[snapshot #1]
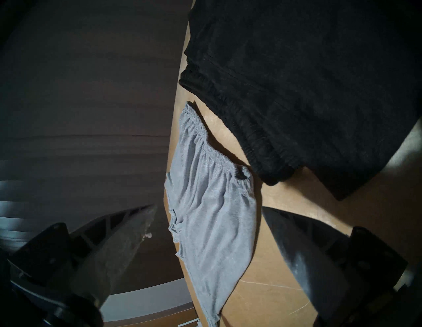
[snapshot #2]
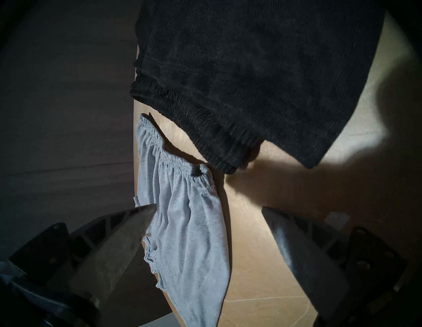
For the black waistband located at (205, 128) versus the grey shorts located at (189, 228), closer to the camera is the black waistband.
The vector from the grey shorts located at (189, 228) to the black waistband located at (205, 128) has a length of 6 in.
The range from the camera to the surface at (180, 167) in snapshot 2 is 8 in.
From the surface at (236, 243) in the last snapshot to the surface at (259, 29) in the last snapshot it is 7 in.
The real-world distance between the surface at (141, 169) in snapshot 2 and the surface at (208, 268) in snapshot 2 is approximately 10 in.
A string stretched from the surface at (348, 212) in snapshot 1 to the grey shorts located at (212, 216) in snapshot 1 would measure 8 in.
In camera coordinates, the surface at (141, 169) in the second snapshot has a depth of 14 in.
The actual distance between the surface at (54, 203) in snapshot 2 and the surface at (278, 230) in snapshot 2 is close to 50 in.
